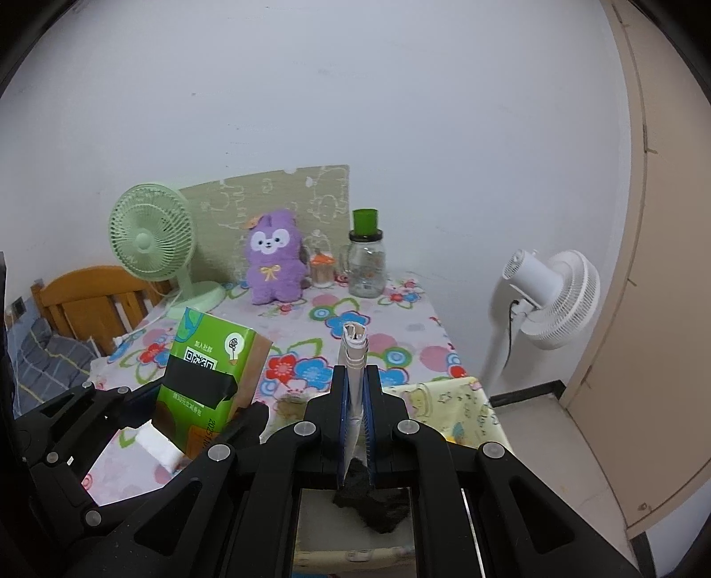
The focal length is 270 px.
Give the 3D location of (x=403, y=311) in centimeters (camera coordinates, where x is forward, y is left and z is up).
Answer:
(55.0, -10.1, -1.3)

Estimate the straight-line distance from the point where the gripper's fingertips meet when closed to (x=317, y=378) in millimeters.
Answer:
282

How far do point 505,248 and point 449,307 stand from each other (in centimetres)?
25.2

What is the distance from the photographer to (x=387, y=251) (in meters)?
0.707

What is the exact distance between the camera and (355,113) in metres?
0.529

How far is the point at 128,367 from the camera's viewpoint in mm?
398

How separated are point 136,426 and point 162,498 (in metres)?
0.090

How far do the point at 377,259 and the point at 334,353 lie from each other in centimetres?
22.8

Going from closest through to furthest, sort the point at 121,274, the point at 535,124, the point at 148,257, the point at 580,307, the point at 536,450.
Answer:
the point at 148,257 → the point at 580,307 → the point at 535,124 → the point at 121,274 → the point at 536,450

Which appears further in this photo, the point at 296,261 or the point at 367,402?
the point at 296,261

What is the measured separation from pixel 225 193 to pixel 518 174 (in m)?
0.788

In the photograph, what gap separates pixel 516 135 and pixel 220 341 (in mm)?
817

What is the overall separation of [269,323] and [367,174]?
1.347ft

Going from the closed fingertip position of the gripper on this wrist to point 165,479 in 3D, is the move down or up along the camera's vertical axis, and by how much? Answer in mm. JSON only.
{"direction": "down", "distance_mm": 181}

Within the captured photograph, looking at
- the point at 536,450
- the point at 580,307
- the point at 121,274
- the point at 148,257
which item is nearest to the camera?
the point at 148,257

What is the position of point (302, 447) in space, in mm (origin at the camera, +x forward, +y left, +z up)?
(72, 15, -42)

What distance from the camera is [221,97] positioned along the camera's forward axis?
0.471m

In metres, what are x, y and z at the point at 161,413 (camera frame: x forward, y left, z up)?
(0.110, 0.102, -0.058)

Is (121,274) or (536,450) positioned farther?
(536,450)

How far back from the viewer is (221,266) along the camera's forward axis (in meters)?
0.698

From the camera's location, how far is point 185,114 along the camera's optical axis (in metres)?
0.477

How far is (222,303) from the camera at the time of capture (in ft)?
2.014

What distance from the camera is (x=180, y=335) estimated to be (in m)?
0.123

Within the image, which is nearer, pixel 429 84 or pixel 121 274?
pixel 429 84

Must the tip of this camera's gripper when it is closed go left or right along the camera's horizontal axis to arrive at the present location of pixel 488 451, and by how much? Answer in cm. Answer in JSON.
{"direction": "right", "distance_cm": 3.8}

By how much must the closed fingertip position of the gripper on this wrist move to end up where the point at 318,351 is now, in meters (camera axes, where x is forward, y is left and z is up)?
(0.322, 0.060, -0.041)

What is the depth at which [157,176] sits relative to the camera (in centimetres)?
54.8
